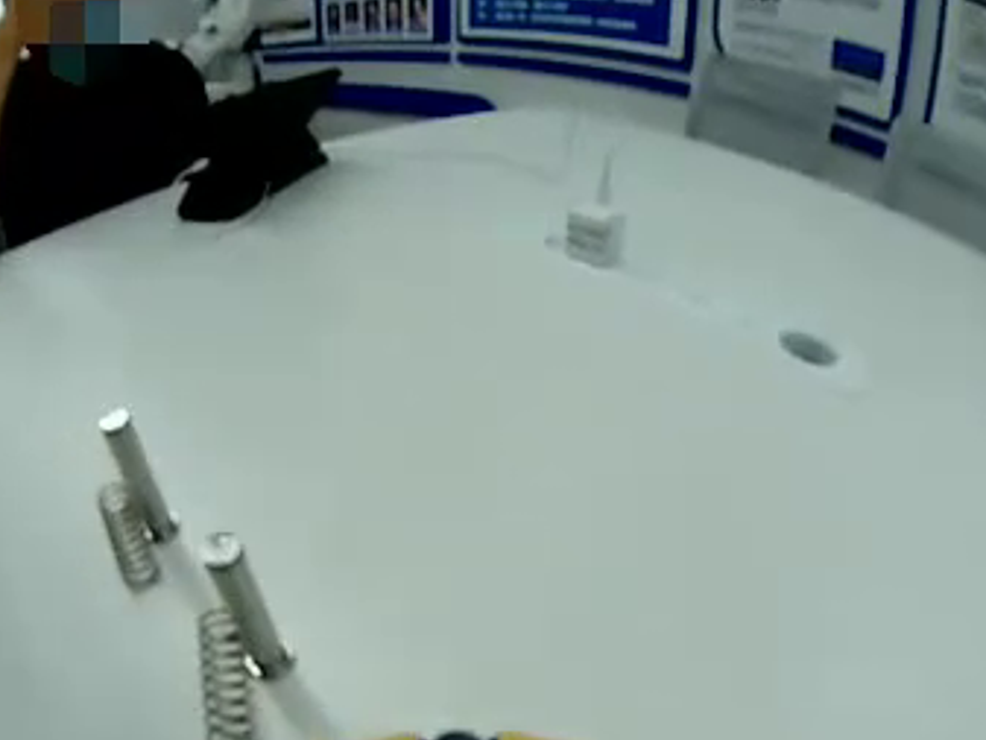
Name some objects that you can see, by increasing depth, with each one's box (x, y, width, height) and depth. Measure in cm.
- metal coil spring: [97, 483, 64, 108]; 21.2 cm
- gray chair: [688, 56, 152, 119]; 144.3 cm

